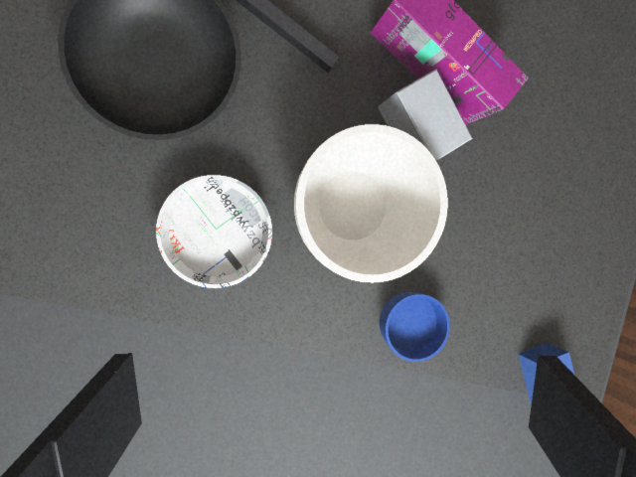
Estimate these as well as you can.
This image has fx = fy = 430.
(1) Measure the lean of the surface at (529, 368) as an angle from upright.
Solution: 0 deg
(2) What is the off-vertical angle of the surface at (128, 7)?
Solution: 49 deg
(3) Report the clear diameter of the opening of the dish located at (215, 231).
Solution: 2.5 inches
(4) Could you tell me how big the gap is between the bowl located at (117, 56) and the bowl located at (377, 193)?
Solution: 2.2 inches
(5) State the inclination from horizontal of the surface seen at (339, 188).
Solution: 0 deg
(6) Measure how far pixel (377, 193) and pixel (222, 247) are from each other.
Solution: 4.3 inches
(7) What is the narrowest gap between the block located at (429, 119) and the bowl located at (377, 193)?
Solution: 0.2 inches
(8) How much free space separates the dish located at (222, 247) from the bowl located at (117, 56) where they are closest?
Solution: 1.0 inches
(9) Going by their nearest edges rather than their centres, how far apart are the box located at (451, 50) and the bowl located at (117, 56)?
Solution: 3.5 inches
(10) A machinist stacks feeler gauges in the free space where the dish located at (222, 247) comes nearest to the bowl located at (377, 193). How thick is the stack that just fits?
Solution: 0.7 inches
